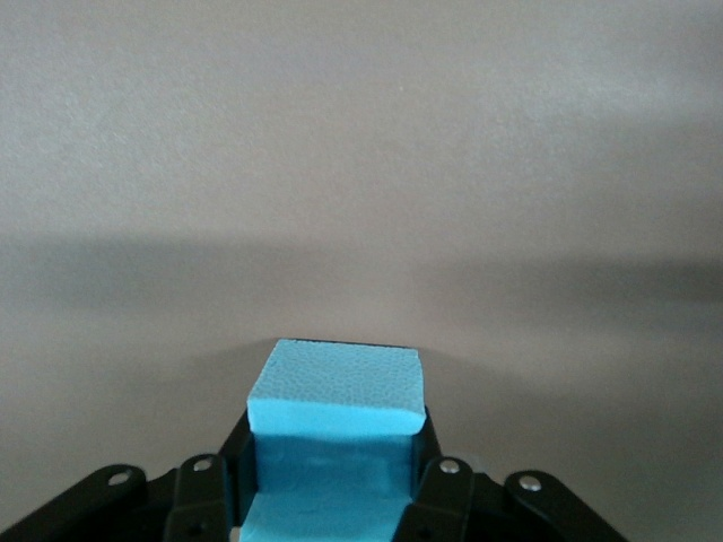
Operator: Which one is closer to the lens, the light blue block at (336, 390) or the spot at (59, 427), in this image?
Robot: light blue block at (336, 390)
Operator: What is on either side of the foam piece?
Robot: The black gripper fingers
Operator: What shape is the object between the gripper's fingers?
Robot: It is a rectangular block with flat faces and slightly rounded edges.
Operator: Relative to the camera, is the spot at (209, 523) nearer than the spot at (281, 486)?
Robot: Yep
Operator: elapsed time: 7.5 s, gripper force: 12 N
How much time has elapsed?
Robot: 7.5 s
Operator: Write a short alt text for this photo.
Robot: A robot gripper with black fingers holds a light blue foam block over a plain grey surface.
